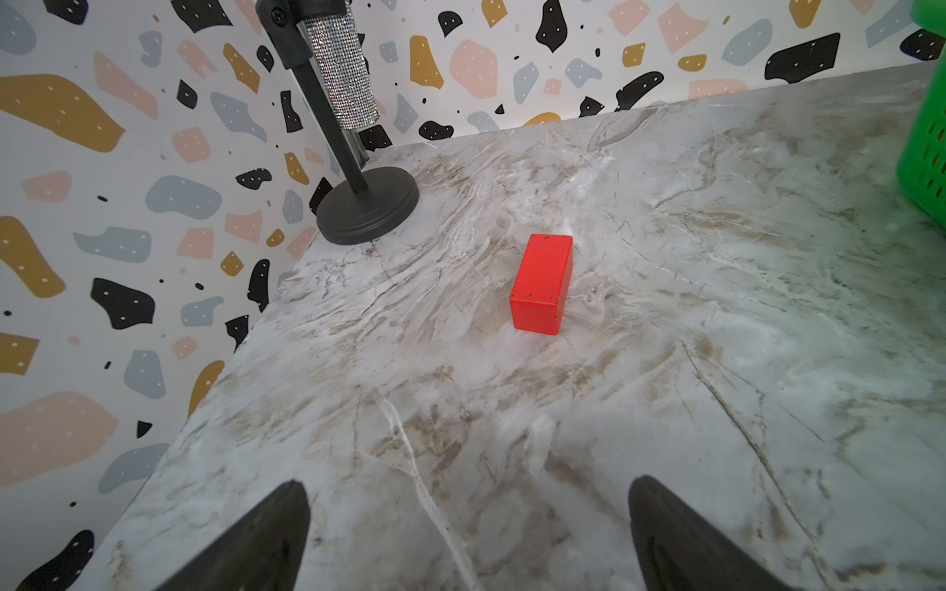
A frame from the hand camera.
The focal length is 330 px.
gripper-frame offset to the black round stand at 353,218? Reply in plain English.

To land the fingertips on the black round stand at 353,218, translate the gripper 11.1 centimetres to the left, 1.5 centimetres up and 26.0 centimetres forward.

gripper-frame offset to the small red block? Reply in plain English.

To land the fingertips on the small red block, translate the gripper 4.3 centimetres to the right, 0.9 centimetres up and 11.8 centimetres forward.

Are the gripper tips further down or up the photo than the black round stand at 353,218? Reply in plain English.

In the photo, the gripper tips appear further down.

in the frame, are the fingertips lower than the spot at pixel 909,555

No.

